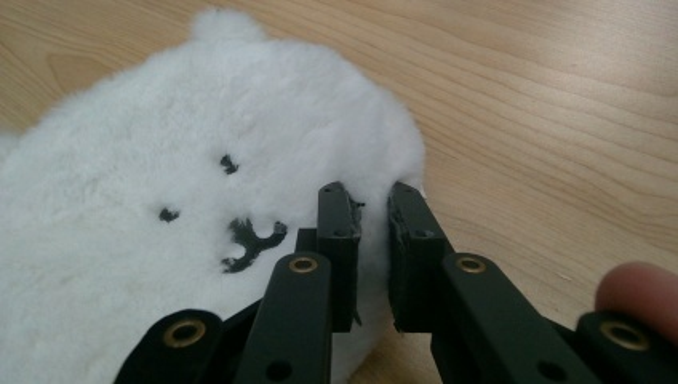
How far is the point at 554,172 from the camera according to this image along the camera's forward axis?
0.430ft

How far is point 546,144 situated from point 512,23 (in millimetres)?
75

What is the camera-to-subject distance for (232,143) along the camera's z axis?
0.123m

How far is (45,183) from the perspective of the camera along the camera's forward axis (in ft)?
0.392

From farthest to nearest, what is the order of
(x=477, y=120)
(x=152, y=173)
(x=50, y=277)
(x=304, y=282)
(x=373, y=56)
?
(x=373, y=56) → (x=477, y=120) → (x=152, y=173) → (x=50, y=277) → (x=304, y=282)

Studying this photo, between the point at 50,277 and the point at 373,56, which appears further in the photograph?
the point at 373,56

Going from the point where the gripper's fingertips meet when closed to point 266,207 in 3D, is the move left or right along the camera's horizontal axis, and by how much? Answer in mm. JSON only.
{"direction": "left", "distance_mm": 31}

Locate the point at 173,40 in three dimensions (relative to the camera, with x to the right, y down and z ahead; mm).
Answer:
(-86, -79, 180)

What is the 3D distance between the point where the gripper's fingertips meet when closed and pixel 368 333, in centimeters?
3.8

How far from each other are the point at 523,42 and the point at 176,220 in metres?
0.171

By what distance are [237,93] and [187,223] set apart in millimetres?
52

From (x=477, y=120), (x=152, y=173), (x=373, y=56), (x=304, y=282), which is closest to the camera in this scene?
(x=304, y=282)

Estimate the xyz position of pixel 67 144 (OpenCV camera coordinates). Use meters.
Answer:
(-0.101, -0.017, 0.128)

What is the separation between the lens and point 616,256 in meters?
0.114

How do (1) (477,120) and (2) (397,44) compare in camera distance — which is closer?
(1) (477,120)

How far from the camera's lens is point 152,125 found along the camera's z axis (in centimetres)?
12.9

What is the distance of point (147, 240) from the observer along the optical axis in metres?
0.106

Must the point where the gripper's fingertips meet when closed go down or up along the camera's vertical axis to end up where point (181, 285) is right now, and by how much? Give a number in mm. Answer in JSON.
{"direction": "down", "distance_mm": 20}

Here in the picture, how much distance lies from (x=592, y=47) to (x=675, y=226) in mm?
91

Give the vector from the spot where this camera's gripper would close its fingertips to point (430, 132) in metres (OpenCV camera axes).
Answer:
(0.029, -0.031, 0.031)

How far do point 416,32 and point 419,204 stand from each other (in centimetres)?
12.0

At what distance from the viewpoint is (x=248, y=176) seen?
11.6cm

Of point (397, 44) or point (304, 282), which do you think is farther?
point (397, 44)

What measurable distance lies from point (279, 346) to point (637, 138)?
15.9 cm

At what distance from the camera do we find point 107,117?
0.133 metres

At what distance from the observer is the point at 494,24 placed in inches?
6.82

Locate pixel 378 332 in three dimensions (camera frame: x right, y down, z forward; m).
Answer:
(0.010, 0.036, 0.090)
